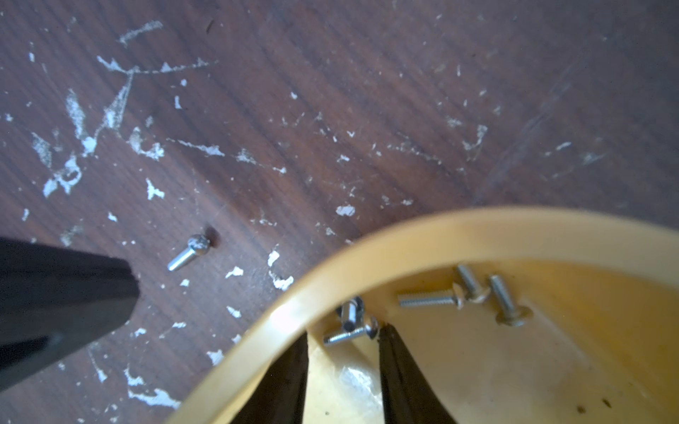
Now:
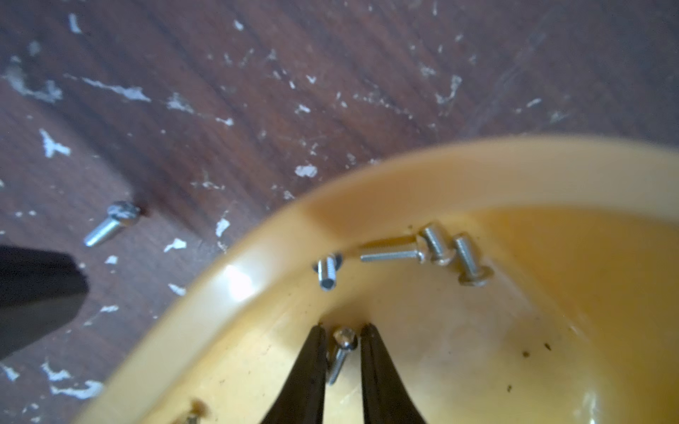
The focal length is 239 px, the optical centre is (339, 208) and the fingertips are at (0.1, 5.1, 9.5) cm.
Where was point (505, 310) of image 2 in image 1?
[550, 356]
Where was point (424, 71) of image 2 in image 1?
[451, 123]
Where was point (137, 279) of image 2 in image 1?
[202, 300]
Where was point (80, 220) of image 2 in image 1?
[165, 249]
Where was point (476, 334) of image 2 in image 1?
[519, 380]
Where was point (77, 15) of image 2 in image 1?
[180, 96]
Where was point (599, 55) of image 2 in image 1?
[631, 99]
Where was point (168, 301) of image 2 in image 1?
[225, 322]
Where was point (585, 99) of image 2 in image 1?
[620, 141]
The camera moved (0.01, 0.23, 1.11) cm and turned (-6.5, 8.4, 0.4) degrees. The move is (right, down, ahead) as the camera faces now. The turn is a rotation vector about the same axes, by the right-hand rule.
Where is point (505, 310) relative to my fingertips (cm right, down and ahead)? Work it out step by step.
In image 1: (550, 356)
Lens distortion: small
Corrected for the turn = (550, 356) rotated by (6.5, -8.4, -0.4) degrees = (486, 307)
Disparity in x = 486 - 505 = -19 px
Pixels from centre = 486 - 339 = 147 px
Depth = (focal length * move right - pixels from centre * move ahead) / disparity = (239 * 0.01 - 147 * 1.11) / (-19) = (2.39 - 163.17) / (-19) = -160.78 / (-19) = 8.5 cm
Right of the camera ~ 5.9 cm
Down from the camera ~ 3.4 cm
Offset = (right, down, depth) - fingertips = (5.9, 3.4, 8.5) - (0.1, 5.1, 9.5) = (5.8, -1.7, -1.0) cm
Between the fingers? no
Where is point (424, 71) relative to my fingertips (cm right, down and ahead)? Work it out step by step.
In image 1: (451, 123)
Lens distortion: small, but non-square pixels can throw off triangulation
Depth ~ 7.9 cm
Right of the camera ~ 2.8 cm
Down from the camera ~ -4.2 cm
Offset = (right, down, depth) - fingertips = (2.8, -4.2, 7.9) - (0.1, 5.1, 9.5) = (2.7, -9.3, -1.6) cm
Between the fingers? no
